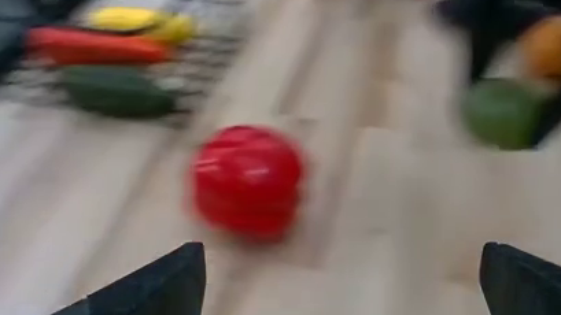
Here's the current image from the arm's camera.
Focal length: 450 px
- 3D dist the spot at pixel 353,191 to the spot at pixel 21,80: 15.4 inches
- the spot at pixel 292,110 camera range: 17.2 inches
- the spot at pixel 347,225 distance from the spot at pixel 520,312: 10.0 inches
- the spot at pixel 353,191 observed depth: 14.3 inches
